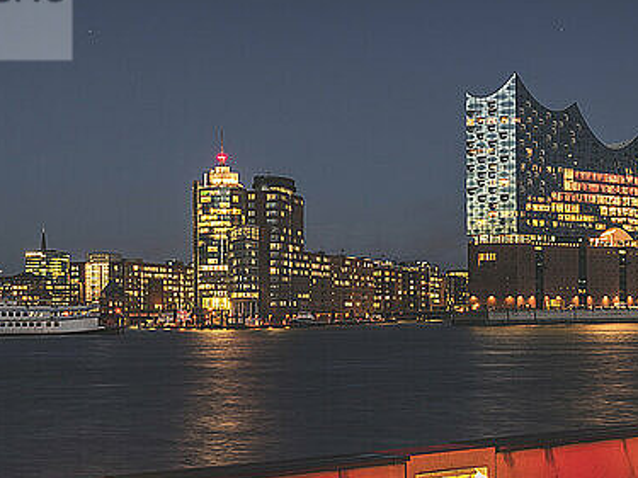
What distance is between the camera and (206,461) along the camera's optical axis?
3387cm

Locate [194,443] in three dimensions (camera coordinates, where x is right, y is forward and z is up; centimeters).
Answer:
(-445, 3912, -733)

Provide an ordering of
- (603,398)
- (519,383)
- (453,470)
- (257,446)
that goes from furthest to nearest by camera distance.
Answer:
1. (519,383)
2. (603,398)
3. (257,446)
4. (453,470)

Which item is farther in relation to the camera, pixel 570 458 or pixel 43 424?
pixel 43 424

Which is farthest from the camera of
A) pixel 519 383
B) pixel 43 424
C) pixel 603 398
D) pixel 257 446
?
pixel 519 383

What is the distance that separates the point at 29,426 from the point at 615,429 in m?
36.5

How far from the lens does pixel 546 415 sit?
48164 millimetres

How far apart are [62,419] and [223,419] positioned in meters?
7.23

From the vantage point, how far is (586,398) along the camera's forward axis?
57589 mm

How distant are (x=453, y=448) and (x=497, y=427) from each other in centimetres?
3403

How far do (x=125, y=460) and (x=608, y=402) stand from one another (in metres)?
29.9

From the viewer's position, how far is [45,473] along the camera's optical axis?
30741 millimetres

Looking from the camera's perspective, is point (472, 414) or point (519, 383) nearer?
point (472, 414)

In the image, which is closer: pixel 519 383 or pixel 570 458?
pixel 570 458

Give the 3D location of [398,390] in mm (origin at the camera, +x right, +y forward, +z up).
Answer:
(4847, 66134, -9185)

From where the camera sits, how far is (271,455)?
35576 millimetres

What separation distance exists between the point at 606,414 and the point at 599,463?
38323 mm

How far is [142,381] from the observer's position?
78.1 meters

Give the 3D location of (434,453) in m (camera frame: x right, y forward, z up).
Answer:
(1.15, 10.82, -2.13)

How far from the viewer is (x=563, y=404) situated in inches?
2158

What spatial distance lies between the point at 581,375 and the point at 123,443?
48.4 meters

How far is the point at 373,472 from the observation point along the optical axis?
10.2 m

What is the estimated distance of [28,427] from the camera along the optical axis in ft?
146
